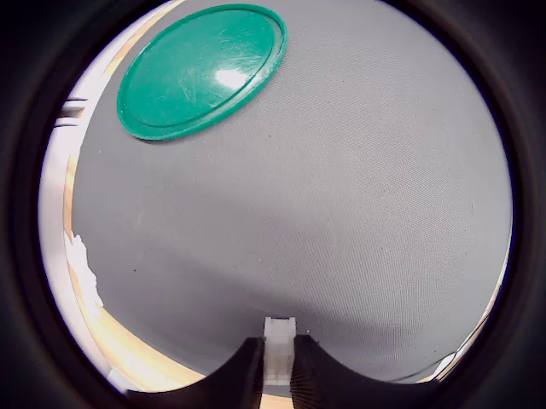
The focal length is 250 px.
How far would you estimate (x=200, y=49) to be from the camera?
7.2 cm

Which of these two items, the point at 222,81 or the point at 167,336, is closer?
the point at 222,81

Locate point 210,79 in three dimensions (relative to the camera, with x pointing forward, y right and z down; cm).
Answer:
(7.4, -2.5, -5.0)

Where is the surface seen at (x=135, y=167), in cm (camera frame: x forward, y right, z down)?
(8.4, -6.0, -1.9)

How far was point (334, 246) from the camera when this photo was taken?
82mm

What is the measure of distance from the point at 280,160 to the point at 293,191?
11 millimetres

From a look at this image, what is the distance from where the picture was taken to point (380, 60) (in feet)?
0.23

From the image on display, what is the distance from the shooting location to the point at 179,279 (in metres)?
0.09

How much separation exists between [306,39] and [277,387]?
17.3 cm

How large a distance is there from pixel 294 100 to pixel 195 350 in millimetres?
121

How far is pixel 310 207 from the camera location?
0.264 feet

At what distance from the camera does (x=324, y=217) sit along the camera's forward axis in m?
0.08

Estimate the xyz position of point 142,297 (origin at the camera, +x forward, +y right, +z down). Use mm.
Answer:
(93, -67, 43)

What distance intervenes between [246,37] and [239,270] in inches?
3.75

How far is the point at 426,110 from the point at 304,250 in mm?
81

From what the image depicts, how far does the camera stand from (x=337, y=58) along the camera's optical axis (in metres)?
0.07

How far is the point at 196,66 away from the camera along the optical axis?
7.4 cm

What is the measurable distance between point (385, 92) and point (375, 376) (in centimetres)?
14.9

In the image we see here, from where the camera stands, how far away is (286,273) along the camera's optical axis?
0.276 ft
